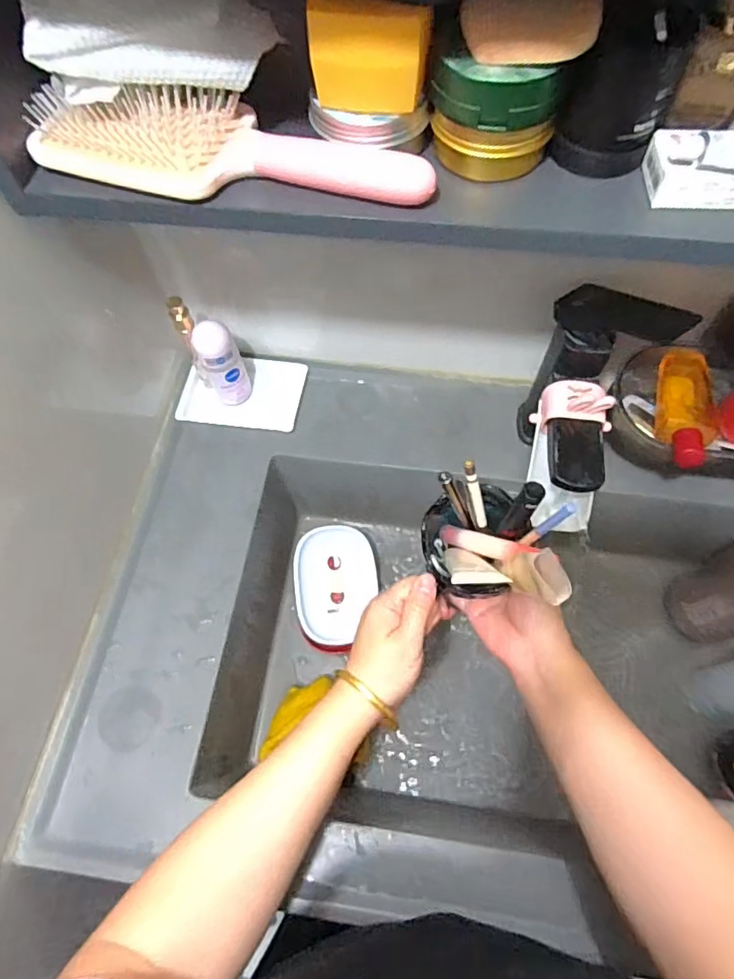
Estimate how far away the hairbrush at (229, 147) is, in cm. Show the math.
Edge pixels: (25, 139), (434, 170)
Physical size parallel to the image plane ~ 23.1 cm
Size in pixels = sqrt((434 - 25)**2 + (170 - 139)**2) = 410 px
Focal length ~ 530 px
Distance = focal length * physical size / size in pixels = 530 * 23.1 / 410 = 29.9 cm
